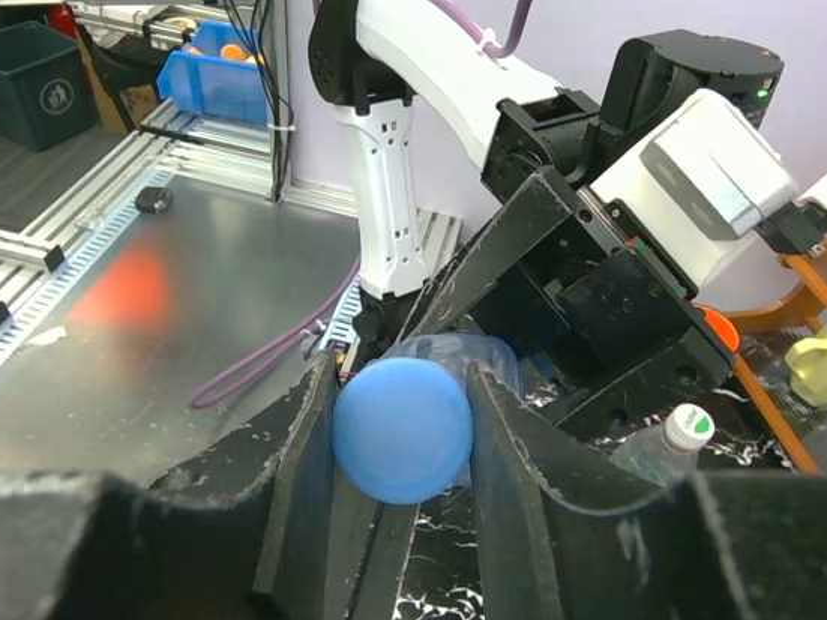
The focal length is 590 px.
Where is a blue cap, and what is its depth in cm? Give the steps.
Location: (402, 413)
Opposite edges: (402, 358), (402, 503)
Apparent span = 503 - 358 = 145 px
Real span ≈ 3.1 cm
Depth = focal length * real span / apparent span = 590 * 3.1 / 145 = 12.6 cm
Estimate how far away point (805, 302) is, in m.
0.803
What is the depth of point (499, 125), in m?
0.352
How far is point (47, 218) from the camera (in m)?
0.839
